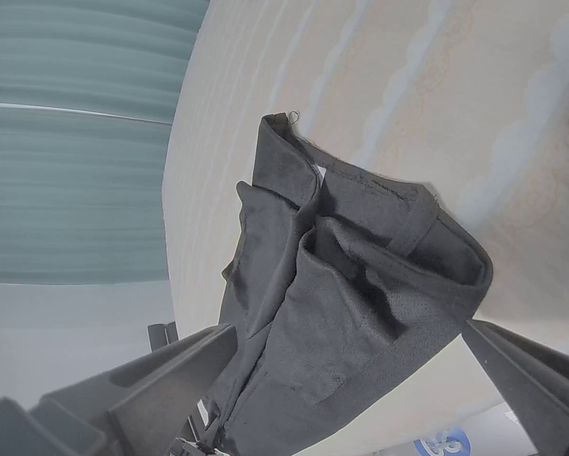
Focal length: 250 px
> Is point column 311, row 395 or point column 443, row 79 the nearer one?
point column 443, row 79
> Is the camera closer to point column 518, row 265 than to point column 168, row 127?
yep
> Would you say point column 236, row 271 sits under 100 millimeters away from the camera?
nope
> how far away is point column 238, row 24 from point column 236, row 271
Use millimeters.
446 millimeters
> Distance of point column 466, row 90 relative to point column 443, row 79? Use millimeters.
15 millimeters
